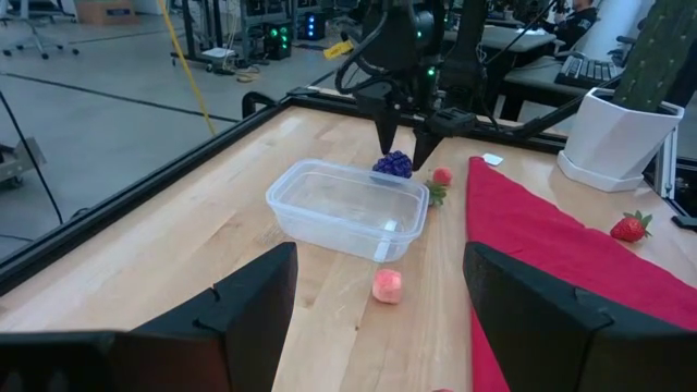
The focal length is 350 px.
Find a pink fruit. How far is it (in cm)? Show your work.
Pixel: (388, 278)
Opposite edges: (387, 269), (387, 302)
Span in pixels = 302 - 269 = 33 px
Real span ≈ 3.0 cm
Depth = focal length · real span / span in pixels = 350 · 3.0 / 33 = 31.8 cm
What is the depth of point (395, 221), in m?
0.446
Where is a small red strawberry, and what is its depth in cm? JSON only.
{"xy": [630, 230], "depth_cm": 45.8}
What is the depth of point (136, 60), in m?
4.227
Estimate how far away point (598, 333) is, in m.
0.056
